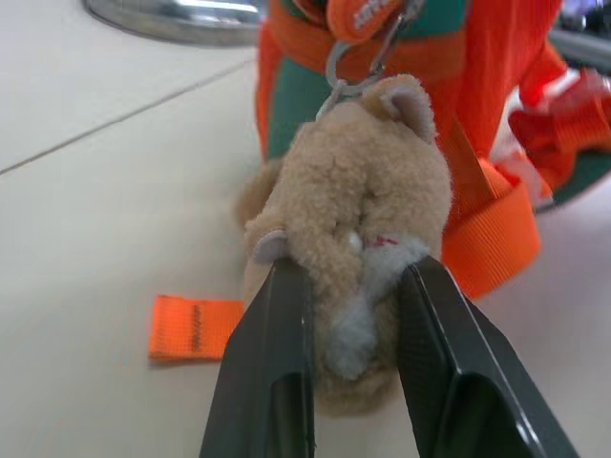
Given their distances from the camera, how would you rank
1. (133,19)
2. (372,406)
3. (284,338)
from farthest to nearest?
(133,19) > (372,406) > (284,338)

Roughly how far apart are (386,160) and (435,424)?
0.056 metres

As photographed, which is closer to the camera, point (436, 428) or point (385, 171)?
point (436, 428)

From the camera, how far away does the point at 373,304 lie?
0.080 metres

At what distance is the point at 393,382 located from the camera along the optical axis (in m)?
0.088

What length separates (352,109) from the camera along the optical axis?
95mm

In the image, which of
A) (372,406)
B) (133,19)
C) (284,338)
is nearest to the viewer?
(284,338)

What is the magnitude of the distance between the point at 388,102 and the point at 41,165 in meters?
0.203

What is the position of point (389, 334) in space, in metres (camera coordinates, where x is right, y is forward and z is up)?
(0.017, 0.079, -0.022)

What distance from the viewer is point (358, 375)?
0.261 feet

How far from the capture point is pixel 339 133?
0.298 feet

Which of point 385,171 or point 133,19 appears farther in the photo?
point 133,19

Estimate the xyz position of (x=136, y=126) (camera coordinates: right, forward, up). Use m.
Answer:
(-0.114, 0.252, 0.070)

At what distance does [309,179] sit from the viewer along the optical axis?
87 millimetres

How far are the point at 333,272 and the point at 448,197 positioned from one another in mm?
38

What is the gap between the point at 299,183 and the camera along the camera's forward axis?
0.089 meters

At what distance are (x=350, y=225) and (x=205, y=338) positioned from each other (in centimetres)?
8.3

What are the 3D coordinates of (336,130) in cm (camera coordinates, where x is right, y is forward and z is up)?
(0.7, 9.1, 2.4)

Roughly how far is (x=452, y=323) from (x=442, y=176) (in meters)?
0.042

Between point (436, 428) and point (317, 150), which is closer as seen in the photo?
point (436, 428)

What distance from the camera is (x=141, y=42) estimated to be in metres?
0.363

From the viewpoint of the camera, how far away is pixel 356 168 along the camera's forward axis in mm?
87

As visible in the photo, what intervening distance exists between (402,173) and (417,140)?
0.039 feet
